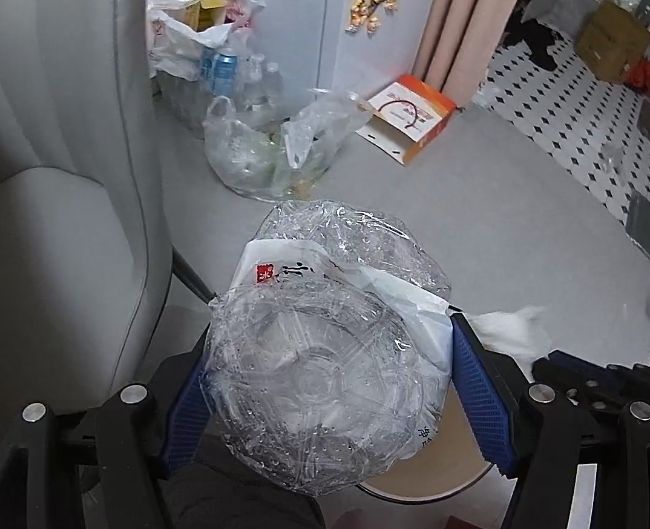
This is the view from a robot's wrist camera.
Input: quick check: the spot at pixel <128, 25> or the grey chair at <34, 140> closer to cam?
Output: That's the spot at pixel <128, 25>.
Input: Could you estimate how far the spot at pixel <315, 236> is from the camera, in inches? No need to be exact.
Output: Its depth is about 4 in.
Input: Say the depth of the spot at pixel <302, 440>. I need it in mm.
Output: Maybe 87 mm.
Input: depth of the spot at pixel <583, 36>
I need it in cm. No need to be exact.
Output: Roughly 157 cm.
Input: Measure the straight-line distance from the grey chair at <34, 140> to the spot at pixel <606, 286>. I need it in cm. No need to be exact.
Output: They're about 147 cm apart.
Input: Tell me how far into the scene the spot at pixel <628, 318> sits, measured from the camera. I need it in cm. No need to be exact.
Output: 91 cm or so.
